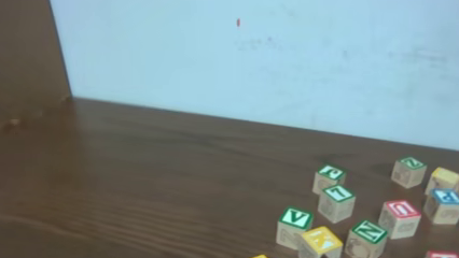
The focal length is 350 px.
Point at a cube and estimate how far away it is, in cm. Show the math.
Pixel: (401, 217)
Edges: (392, 239), (405, 201)
Span in pixels = sqrt((405 - 392)**2 + (239 - 201)**2) = 40 px
True span ~ 4.5 cm
Distance from the camera = focal length * true span / span in pixels = 350 * 4.5 / 40 = 39.4 cm
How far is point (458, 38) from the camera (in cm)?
49.8
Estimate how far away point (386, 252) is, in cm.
37.0
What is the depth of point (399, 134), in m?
0.591
